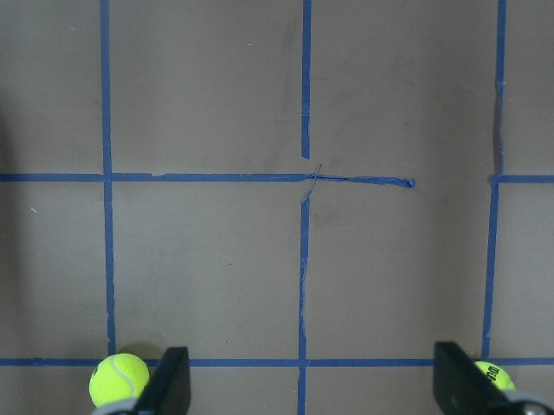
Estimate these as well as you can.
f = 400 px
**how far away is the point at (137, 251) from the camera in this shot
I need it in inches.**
Around 19.7in.

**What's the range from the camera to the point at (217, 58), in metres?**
Around 0.484m.

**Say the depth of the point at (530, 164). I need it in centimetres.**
Around 49.9cm.

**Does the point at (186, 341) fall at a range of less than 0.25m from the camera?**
no

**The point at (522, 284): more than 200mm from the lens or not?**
yes

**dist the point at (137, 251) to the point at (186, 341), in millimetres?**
I get 131mm.

